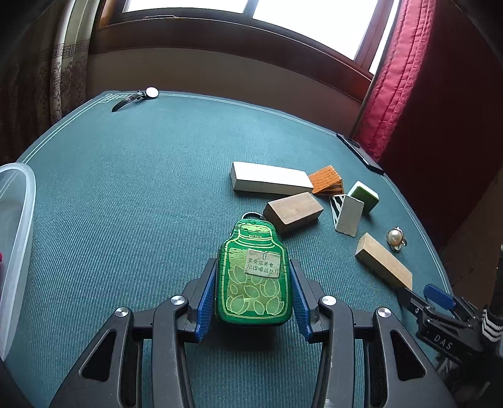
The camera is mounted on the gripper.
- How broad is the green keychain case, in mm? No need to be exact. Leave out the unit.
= 41
